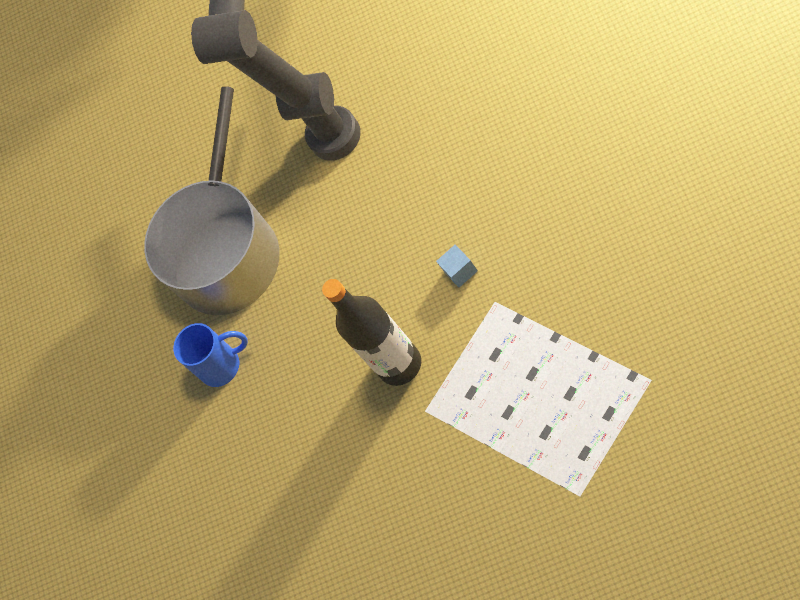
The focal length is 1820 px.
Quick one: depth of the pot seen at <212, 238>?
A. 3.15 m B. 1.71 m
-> A. 3.15 m
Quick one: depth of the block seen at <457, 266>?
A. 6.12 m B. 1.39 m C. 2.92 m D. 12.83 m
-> C. 2.92 m
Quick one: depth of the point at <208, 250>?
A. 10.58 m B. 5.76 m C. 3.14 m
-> C. 3.14 m
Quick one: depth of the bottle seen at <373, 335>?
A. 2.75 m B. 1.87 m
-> A. 2.75 m
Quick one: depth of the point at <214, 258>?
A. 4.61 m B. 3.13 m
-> B. 3.13 m
